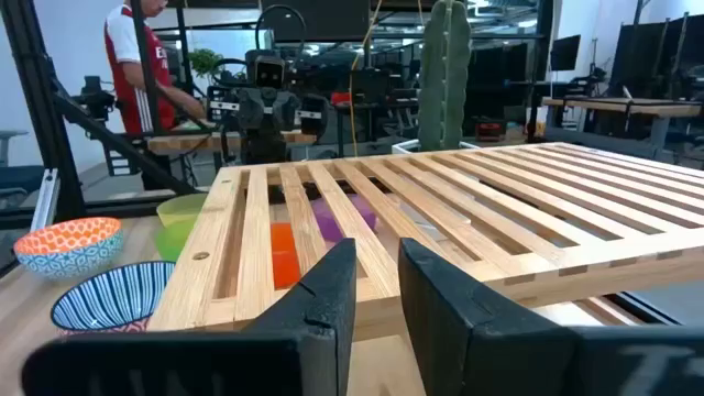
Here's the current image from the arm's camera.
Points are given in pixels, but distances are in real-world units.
<question>distance between the spot at pixel (322, 187) and the spot at pixel (179, 164)?</question>
<answer>The direct distance between the spot at pixel (322, 187) and the spot at pixel (179, 164) works out to 187.5cm.</answer>
<question>Let me know the depth of the spot at pixel (659, 154).</question>
<answer>The estimated depth of the spot at pixel (659, 154) from the camera is 301.9cm.</answer>
<question>Checking: how far is the spot at pixel (659, 154) from the spot at pixel (356, 321)?</question>
<answer>Going straight from the spot at pixel (659, 154) to the spot at pixel (356, 321) covers 391.4cm.</answer>
